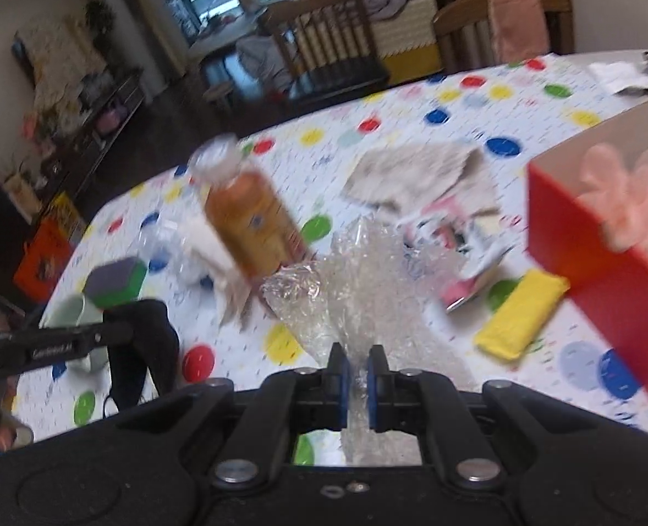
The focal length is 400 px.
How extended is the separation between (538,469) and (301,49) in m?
1.989

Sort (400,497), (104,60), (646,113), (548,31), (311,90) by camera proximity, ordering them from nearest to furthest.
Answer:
1. (400,497)
2. (646,113)
3. (548,31)
4. (311,90)
5. (104,60)

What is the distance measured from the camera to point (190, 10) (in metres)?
4.054

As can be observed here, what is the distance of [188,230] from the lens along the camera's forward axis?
1.466 feet

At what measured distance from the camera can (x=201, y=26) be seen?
13.563 ft

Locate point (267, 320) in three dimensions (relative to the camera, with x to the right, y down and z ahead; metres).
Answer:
(-0.059, 0.059, 0.420)

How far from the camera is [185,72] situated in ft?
14.294

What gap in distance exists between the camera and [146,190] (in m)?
0.753

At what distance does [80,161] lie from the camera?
2.811 metres

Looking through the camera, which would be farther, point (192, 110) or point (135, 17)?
point (135, 17)

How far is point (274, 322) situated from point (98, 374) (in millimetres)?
257

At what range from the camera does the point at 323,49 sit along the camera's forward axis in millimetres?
1742

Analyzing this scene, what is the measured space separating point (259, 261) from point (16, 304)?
232.4 centimetres

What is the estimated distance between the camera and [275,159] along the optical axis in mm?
637

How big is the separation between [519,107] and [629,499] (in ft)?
1.963

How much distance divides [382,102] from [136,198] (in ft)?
1.639

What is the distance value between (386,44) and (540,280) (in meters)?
1.777

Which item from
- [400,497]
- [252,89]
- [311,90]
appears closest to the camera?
[400,497]

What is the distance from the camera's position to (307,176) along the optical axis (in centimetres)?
57.3

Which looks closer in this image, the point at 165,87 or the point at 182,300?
the point at 182,300

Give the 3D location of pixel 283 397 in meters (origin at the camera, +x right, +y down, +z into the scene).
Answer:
(-0.009, 0.029, 0.085)

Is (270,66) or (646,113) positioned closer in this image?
(646,113)

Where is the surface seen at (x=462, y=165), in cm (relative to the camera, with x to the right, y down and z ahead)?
(15.5, -11.1, 43.6)
